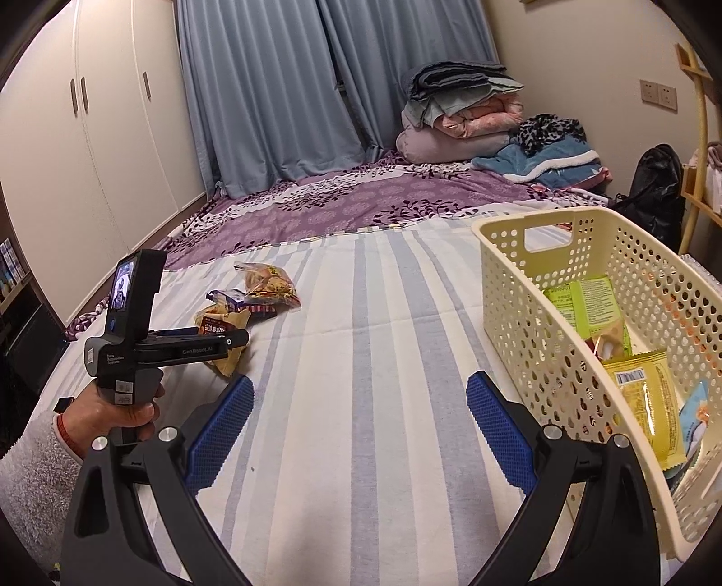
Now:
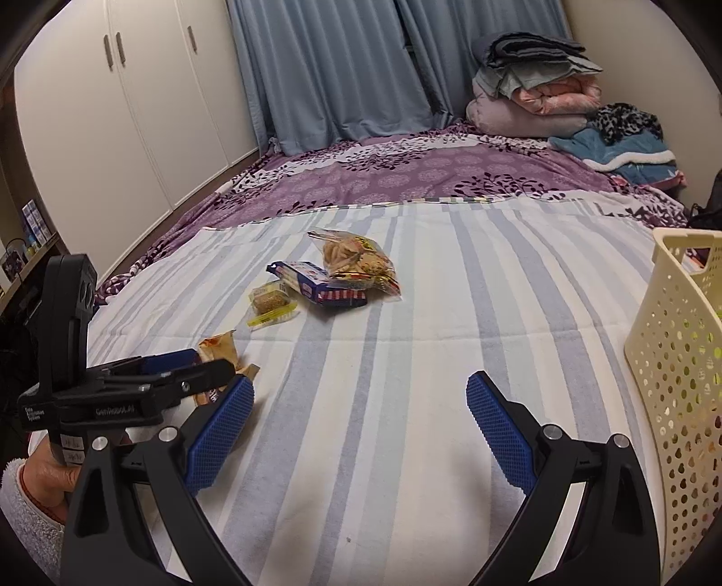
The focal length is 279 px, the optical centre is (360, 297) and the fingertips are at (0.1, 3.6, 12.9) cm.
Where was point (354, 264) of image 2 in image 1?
[263, 286]
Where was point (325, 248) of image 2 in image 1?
[246, 277]
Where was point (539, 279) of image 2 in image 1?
[412, 281]
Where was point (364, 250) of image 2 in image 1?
[271, 275]
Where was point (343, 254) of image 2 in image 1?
[257, 280]
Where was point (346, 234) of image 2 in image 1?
[261, 265]
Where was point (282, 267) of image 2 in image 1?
[217, 293]
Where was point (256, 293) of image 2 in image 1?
[199, 316]
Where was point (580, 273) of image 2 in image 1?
[452, 271]
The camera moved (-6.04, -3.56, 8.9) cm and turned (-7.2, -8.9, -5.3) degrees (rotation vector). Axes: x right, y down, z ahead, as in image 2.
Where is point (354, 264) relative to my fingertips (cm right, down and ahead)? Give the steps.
Same point in image 1: (263, 286)
Lens distortion: too large to triangulate
Depth ~ 26.5 cm
Right of the camera = (x - centre x) * depth / focal length = (354 - 360) * 26.5 / 279 = -0.6 cm
Down from the camera = (y - centre y) * depth / focal length = (264 - 297) * 26.5 / 279 = -3.1 cm
Offset = (right, down, depth) - fingertips = (-0.6, -3.1, 26.5) - (0.1, 3.6, 12.9) = (-0.7, -6.7, 13.6) cm
If I closed now, would that point be between the fingertips? no
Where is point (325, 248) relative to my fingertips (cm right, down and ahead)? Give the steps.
Same point in image 1: (246, 277)
Lens distortion: too large to triangulate
Depth ~ 29.9 cm
Right of the camera ~ -3.8 cm
Down from the camera ~ -5.4 cm
Offset = (right, down, depth) - fingertips = (-3.8, -5.4, 29.9) - (0.1, 3.6, 12.9) = (-3.9, -9.0, 17.0) cm
If I closed now, would that point be between the fingertips? no
